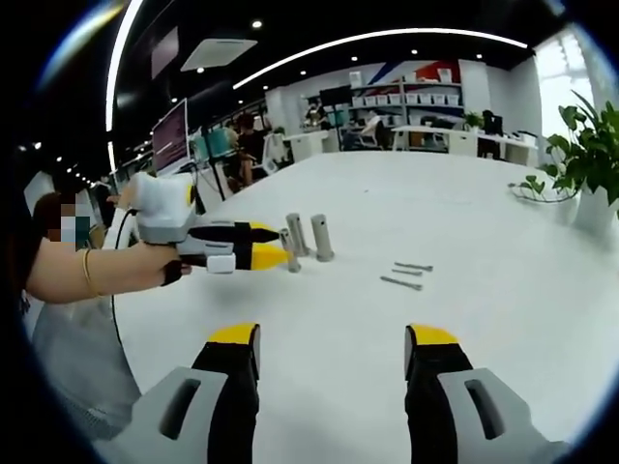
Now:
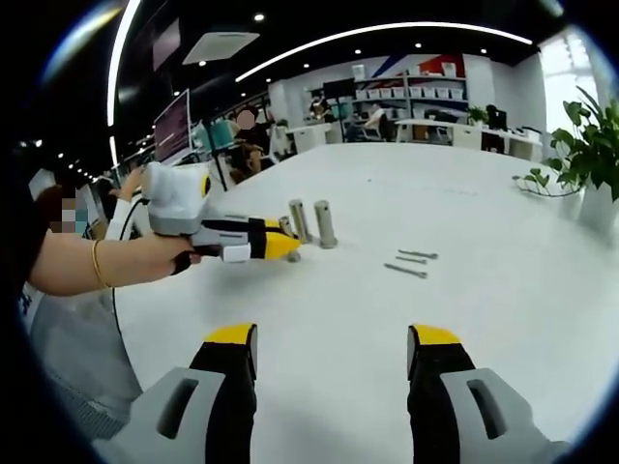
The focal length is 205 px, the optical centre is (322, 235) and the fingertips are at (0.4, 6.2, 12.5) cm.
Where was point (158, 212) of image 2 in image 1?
[145, 221]
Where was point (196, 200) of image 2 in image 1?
[182, 209]
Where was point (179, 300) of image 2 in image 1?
[176, 309]
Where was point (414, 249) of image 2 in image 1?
[410, 262]
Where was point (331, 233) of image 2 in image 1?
[327, 246]
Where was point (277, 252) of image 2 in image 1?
[264, 264]
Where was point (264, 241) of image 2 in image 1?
[250, 252]
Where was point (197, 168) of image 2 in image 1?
[183, 178]
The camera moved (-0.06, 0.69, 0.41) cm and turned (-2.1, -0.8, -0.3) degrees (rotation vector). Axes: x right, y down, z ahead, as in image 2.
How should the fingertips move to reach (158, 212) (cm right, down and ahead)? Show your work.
Match in image 1: (145, 221)
Lens distortion: too large to triangulate
Depth by eye ≈ 14.9 cm
Right of the camera ≈ -15.9 cm
Down from the camera ≈ -2.2 cm
From the fingertips = (right, down, depth) - fingertips = (-15.9, -2.2, 14.9) - (0.4, 6.2, 12.5) = (-16.3, -8.4, 2.4) cm
Between the fingers? no
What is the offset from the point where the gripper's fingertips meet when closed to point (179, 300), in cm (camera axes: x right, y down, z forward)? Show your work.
Match in image 1: (176, 309)
Lens distortion: too large to triangulate
Depth by eye ≈ 23.1 cm
Right of the camera ≈ -20.7 cm
Down from the camera ≈ 9.4 cm
From the fingertips = (right, down, depth) - fingertips = (-20.7, 9.4, 23.1) - (0.4, 6.2, 12.5) = (-21.1, 3.2, 10.6) cm
Between the fingers? no
